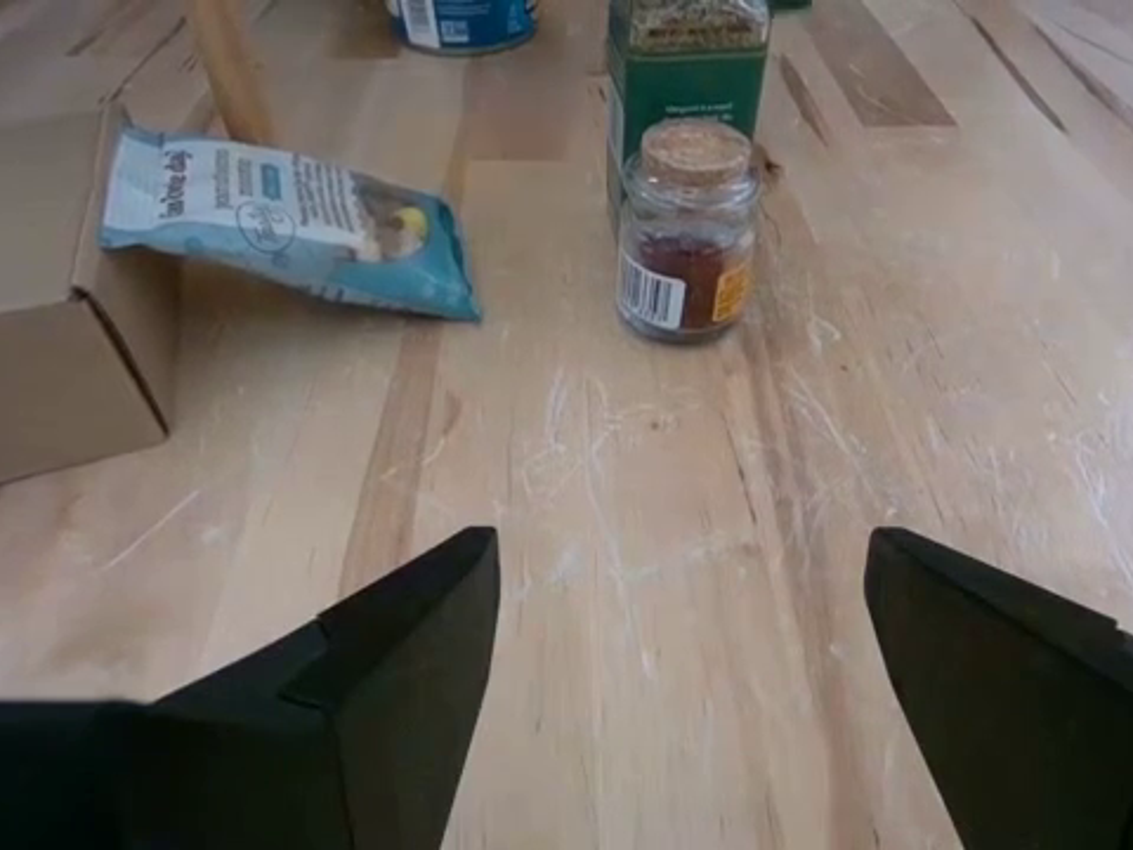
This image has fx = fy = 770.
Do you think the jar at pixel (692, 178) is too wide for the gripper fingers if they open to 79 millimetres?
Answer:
no
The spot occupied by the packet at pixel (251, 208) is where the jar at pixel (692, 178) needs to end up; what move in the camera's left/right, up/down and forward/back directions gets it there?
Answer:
123 millimetres to the left; 6 millimetres down; 8 millimetres forward
